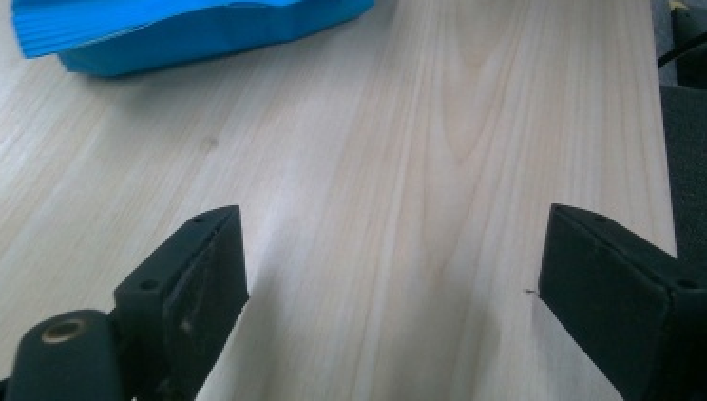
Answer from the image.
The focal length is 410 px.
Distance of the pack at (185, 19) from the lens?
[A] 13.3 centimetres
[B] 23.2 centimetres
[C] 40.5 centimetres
[A]
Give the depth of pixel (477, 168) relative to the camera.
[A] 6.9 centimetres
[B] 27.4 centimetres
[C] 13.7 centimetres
[C]
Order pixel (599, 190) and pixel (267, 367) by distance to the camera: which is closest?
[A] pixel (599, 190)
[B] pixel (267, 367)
[B]
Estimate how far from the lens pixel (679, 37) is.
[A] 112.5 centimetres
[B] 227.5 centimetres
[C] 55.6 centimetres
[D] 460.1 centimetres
[A]
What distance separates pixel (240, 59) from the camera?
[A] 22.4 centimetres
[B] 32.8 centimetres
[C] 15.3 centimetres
[C]
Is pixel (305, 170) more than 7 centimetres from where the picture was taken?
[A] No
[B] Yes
[B]
